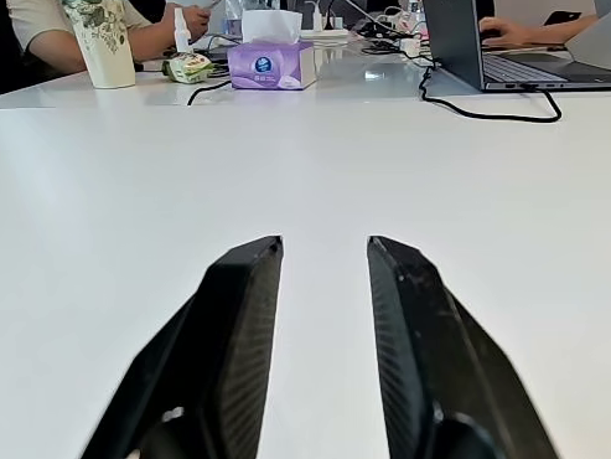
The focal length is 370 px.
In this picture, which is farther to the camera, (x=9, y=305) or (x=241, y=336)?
(x=9, y=305)

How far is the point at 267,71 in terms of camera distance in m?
0.61

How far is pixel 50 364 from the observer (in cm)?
16.2

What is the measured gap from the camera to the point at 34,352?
0.17 m

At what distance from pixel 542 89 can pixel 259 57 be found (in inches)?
16.81

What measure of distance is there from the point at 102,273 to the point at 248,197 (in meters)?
0.11

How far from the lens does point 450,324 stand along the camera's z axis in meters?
0.06

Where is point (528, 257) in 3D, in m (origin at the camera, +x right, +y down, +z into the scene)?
(0.120, 0.015, 0.192)

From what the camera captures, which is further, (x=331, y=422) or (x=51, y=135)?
(x=51, y=135)

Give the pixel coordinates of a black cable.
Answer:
[490,117]

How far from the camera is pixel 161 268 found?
213 millimetres

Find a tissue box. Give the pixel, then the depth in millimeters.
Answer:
(269,63), 602 millimeters

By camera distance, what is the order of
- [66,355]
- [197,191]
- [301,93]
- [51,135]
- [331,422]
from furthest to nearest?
1. [301,93]
2. [51,135]
3. [197,191]
4. [66,355]
5. [331,422]

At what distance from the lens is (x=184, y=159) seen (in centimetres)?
35.9

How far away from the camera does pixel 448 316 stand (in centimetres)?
6.2

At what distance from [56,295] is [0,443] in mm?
80

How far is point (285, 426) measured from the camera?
0.13m

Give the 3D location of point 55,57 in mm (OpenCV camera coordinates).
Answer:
(-556, -383, 886)

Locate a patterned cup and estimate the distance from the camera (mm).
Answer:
(99, 16), 606 mm
